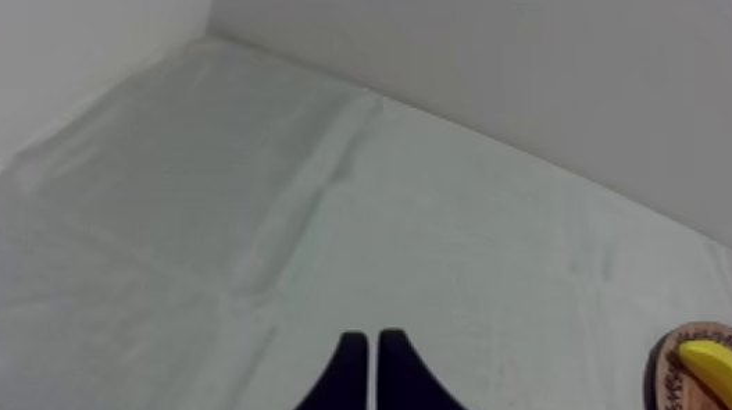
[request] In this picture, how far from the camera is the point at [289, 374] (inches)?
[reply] 12.6 in
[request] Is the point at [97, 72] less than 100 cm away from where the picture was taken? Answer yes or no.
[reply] Yes
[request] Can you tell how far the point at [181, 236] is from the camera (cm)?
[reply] 39.5 cm
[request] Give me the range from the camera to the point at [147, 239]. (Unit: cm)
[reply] 38.4 cm
